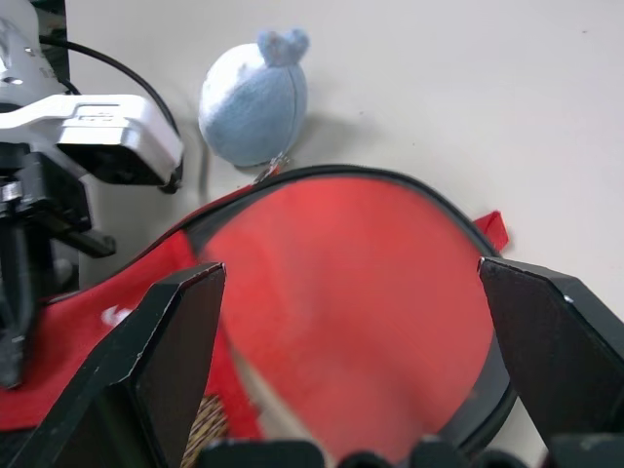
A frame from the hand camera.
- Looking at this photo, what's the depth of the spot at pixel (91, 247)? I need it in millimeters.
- around 211 mm
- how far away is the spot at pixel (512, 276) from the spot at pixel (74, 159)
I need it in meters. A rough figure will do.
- around 0.19 m
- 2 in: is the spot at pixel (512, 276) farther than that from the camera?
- yes
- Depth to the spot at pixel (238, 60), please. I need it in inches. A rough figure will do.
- around 10 in
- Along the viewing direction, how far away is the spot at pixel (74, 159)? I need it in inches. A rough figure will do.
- around 7 in
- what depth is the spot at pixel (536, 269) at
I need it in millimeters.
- around 84 mm
